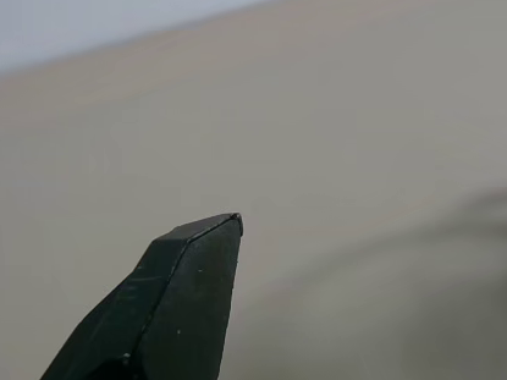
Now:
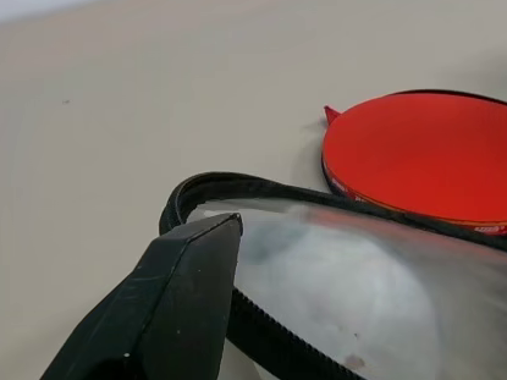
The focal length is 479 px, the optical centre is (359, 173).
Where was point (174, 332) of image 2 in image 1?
on the gripper
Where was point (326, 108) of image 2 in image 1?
out of view
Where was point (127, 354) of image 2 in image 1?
on the gripper
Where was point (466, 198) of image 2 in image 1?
out of view
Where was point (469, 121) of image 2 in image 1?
out of view
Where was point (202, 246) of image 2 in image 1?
on the gripper
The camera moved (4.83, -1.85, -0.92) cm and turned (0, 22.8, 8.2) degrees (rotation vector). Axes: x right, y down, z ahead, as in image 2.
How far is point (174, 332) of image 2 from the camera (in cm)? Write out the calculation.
In image 1: it moves with the camera, so can't triangulate
Estimated depth ≈ 6.8 cm
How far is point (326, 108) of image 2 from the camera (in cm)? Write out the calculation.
In image 1: out of view, so can't triangulate
Estimated depth ≈ 36.9 cm
